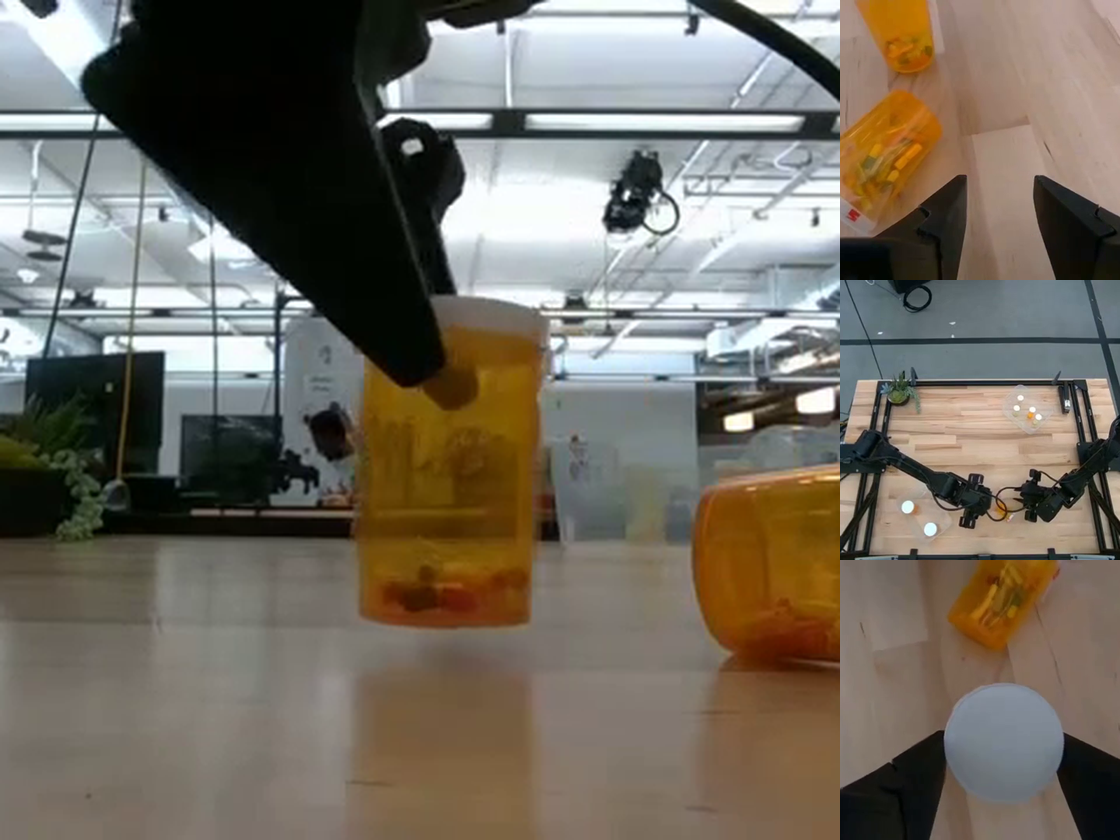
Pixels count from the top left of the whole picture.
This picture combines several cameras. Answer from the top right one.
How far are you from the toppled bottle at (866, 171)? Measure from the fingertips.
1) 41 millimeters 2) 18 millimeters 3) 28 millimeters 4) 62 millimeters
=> 4
